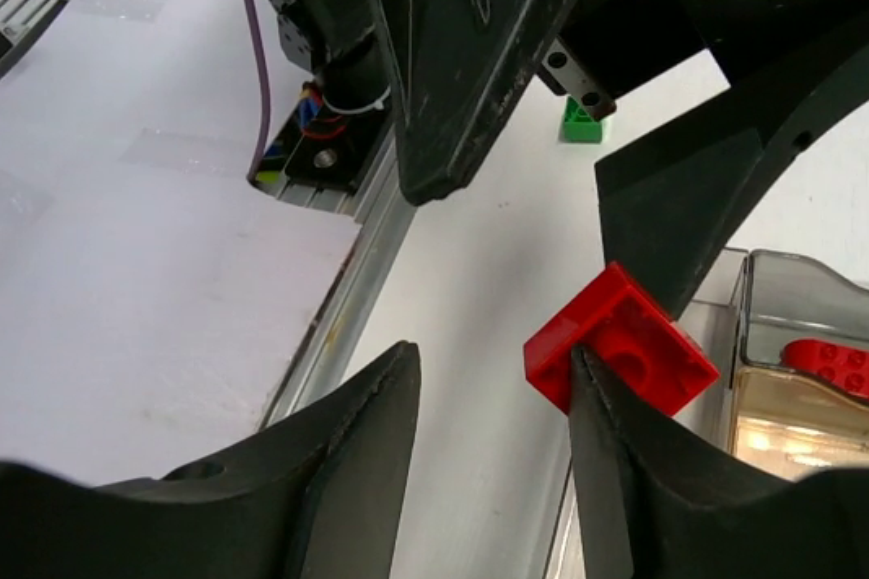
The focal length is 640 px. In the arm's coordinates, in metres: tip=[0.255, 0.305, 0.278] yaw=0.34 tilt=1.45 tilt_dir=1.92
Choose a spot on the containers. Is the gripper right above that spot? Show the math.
Containers: at (780, 287)
Going straight down, the gripper lands at: (552, 553)
Offset right in the image ≈ 0.148 m
Offset up in the image ≈ 0.147 m
Image right, in the arm's axes = (cos(yaw), sin(yaw)) = (cos(0.34), sin(0.34)) = (0.943, 0.333)
Image up, in the arm's axes = (-sin(yaw), cos(yaw)) = (-0.333, 0.943)
Move = offset right × image right + offset up × image up = 0.148 × (0.943, 0.333) + 0.147 × (-0.333, 0.943) = (0.091, 0.188) m
New position = tip + move = (0.255, 0.305) + (0.091, 0.188) = (0.346, 0.493) m
Distance to move = √(0.091² + 0.188²) = 0.209 m
Lined up (within 0.02 m)? 0.209 ≥ 0.02, so no
